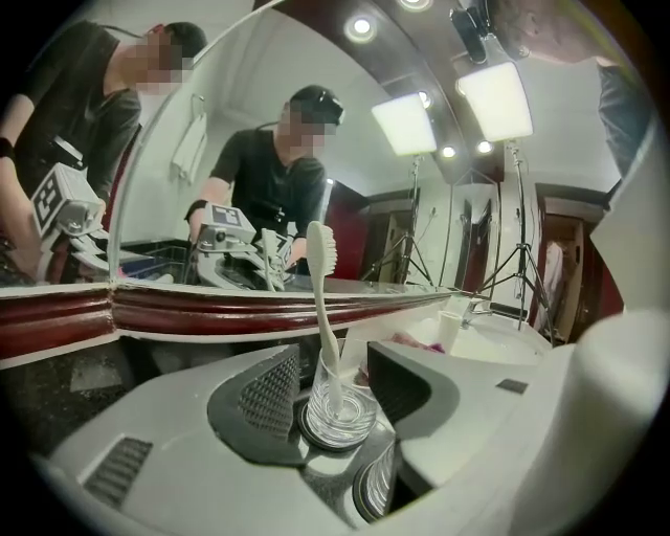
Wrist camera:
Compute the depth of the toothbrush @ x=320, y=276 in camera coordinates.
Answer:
8.5cm
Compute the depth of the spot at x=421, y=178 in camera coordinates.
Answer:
156.9cm
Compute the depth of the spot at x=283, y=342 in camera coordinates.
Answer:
14.0cm
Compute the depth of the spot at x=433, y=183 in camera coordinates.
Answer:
145.9cm
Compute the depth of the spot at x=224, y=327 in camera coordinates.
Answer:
10.6cm
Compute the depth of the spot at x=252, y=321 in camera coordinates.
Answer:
12.0cm
